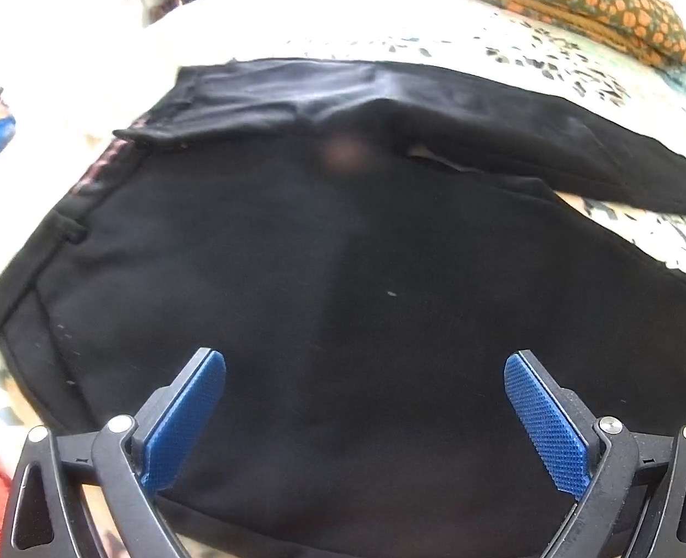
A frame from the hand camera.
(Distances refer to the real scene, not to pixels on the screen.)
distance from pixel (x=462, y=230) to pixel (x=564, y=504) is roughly 145 mm
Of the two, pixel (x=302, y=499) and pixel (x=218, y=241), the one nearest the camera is pixel (x=302, y=499).
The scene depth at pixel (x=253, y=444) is 120 mm.
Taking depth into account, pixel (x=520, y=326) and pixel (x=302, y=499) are 123 mm apart.
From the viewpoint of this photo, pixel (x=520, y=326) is 145 mm away.
